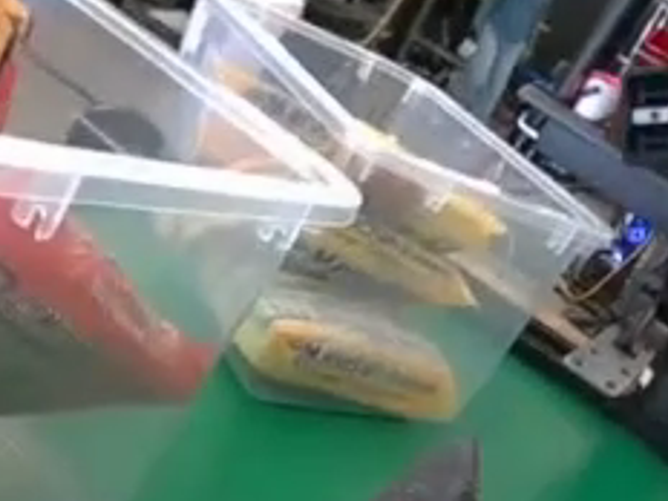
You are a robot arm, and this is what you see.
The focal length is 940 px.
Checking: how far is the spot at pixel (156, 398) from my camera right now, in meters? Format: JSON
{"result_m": 0.308}
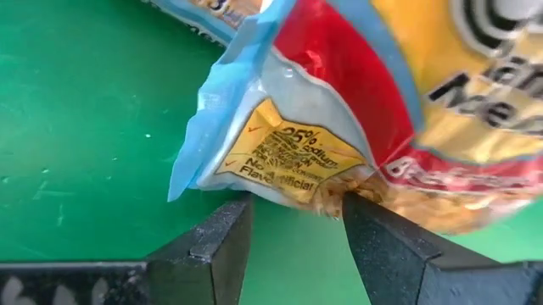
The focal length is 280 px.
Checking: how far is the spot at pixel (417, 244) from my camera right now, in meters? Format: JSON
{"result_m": 0.064}
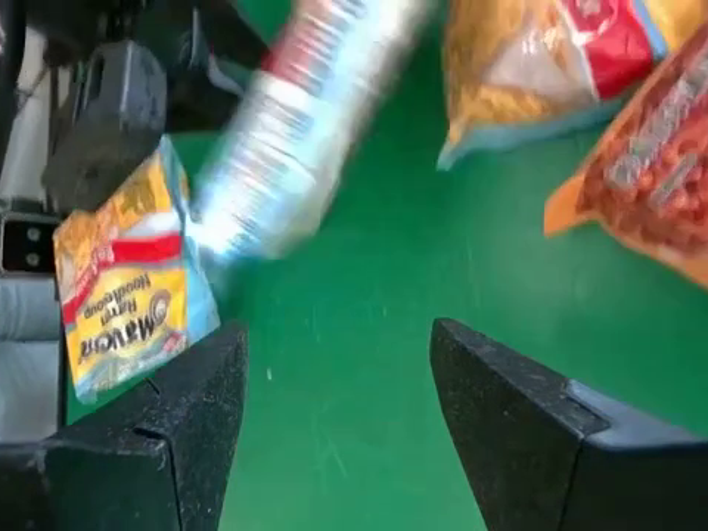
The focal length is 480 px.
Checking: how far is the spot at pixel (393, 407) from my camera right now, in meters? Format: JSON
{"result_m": 0.217}
